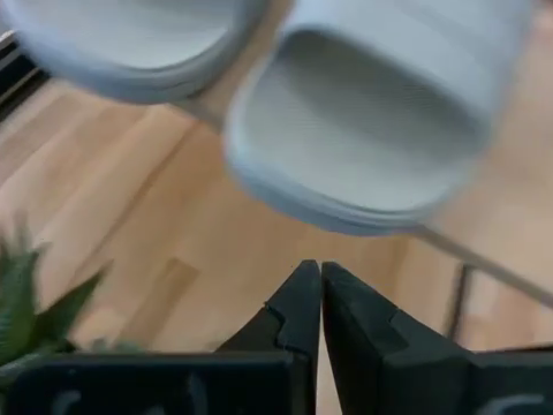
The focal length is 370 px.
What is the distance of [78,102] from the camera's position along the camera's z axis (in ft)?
1.123

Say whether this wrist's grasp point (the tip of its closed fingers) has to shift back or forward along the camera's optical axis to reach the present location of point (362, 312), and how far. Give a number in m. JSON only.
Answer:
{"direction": "back", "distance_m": 0.038}

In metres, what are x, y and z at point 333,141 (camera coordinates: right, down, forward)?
(0.022, -0.025, 0.143)

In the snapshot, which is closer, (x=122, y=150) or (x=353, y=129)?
(x=353, y=129)

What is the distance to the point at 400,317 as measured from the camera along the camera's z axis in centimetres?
7.0

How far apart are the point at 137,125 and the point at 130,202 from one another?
8.0 cm

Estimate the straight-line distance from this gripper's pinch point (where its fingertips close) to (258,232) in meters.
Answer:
0.207

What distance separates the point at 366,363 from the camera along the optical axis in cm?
6.3

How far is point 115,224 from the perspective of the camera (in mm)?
294

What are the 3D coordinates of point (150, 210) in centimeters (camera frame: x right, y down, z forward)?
(-10.2, 0.2, 30.5)

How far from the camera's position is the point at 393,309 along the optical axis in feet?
0.241

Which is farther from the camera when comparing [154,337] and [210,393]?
[154,337]

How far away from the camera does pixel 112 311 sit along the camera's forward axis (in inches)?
10.39

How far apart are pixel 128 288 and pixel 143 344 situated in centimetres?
4.1

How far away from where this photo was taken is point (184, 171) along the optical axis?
328 millimetres

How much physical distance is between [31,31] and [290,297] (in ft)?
0.474

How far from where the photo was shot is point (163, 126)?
0.347 m

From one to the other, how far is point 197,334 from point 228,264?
0.189 feet

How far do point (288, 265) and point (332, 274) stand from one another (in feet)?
0.699

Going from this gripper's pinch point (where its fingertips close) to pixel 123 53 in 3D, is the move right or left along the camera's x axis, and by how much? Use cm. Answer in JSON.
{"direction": "left", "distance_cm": 7.4}

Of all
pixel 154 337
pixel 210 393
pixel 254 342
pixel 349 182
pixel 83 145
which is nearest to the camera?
pixel 210 393

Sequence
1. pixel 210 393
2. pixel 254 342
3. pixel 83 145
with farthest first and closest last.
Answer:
pixel 83 145, pixel 254 342, pixel 210 393

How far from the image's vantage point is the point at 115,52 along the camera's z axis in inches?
5.91

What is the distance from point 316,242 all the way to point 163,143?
163 mm

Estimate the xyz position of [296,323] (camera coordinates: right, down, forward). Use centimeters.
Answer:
(0.4, 2.1, 6.8)

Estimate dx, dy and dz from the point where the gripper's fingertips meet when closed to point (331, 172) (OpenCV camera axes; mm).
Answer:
(7, -33, 29)
